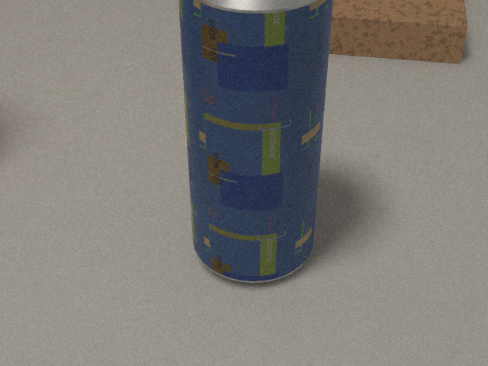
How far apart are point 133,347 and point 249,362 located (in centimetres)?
4.6

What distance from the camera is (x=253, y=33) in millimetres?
253

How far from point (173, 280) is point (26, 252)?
68 mm

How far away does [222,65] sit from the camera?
0.264m

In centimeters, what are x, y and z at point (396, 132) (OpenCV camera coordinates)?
(7.9, -2.6, 41.5)

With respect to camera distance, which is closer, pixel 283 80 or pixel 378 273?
pixel 283 80

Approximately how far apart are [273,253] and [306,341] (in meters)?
0.037

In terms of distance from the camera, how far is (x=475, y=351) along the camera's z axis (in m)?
0.309

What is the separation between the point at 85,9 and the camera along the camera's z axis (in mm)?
513

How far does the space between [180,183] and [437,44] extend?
0.585ft

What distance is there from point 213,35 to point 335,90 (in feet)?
0.642

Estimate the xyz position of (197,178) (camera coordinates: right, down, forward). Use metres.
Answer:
(-0.018, -0.002, 0.308)

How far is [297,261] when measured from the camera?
332mm

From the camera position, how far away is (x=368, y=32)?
0.458 metres

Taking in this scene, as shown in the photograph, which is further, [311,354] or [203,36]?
[311,354]

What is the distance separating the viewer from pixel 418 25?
451 millimetres

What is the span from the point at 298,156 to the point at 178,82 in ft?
0.568

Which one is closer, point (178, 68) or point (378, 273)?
point (378, 273)

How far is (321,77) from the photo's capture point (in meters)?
0.280

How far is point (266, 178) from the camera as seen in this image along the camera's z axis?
0.293m

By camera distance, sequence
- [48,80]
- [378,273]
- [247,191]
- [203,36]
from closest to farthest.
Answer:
[203,36]
[247,191]
[378,273]
[48,80]

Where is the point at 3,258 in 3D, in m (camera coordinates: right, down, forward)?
(-0.105, 0.033, 0.346)

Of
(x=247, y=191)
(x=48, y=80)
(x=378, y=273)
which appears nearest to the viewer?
(x=247, y=191)
